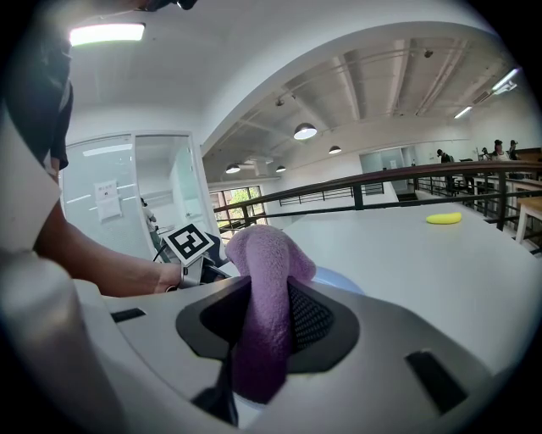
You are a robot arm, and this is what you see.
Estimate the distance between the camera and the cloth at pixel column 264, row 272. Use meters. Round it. 0.1
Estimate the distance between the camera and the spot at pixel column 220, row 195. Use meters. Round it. 6.2
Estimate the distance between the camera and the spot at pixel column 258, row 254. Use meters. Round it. 0.1
